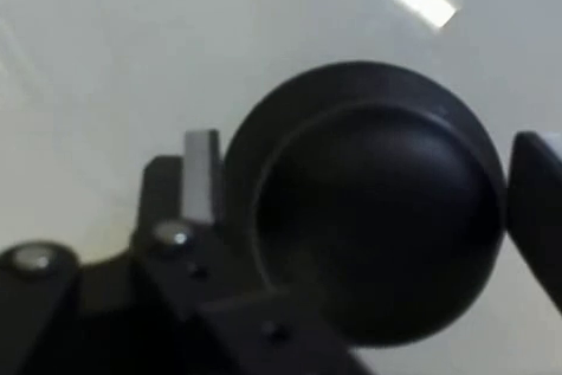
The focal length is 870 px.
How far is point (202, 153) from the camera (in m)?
0.15
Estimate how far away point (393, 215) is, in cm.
14.9
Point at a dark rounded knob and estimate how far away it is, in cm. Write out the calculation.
Location: (360, 174)
Edges: (249, 112), (488, 277)
Apparent size = √((488 - 249)² + (277 - 112)²) = 290 px
True size ≈ 5.1 cm
Depth = focal length · true size / apparent size = 870 · 5.1 / 290 = 15.3 cm
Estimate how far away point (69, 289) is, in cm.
11.0
